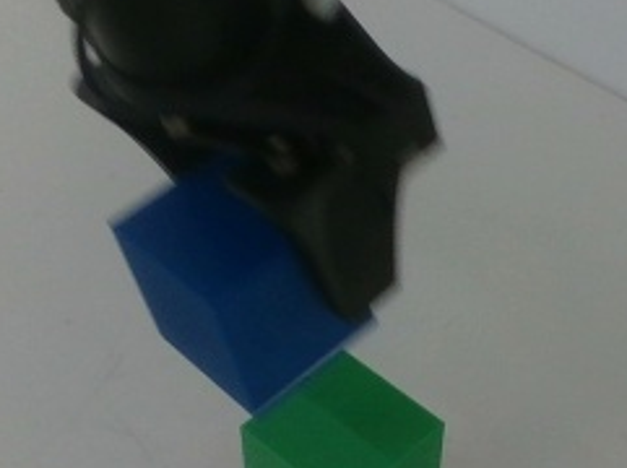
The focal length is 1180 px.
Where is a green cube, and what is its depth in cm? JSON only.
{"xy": [344, 440], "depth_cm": 40.3}
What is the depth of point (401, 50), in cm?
72.5
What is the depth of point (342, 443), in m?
0.402
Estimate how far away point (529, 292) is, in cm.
59.7
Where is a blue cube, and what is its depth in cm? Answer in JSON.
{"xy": [240, 313], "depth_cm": 32.7}
